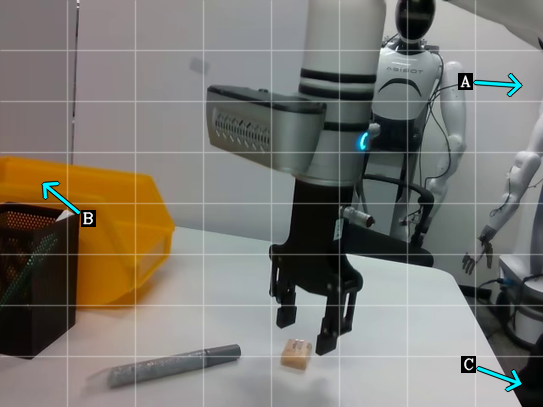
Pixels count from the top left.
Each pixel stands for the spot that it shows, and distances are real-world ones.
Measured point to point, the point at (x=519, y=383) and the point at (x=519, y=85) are 64.6 inches apart.
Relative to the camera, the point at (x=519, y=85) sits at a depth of 101.2 inches.
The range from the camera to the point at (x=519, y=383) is 58.1 inches.
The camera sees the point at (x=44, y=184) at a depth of 24.4 inches.
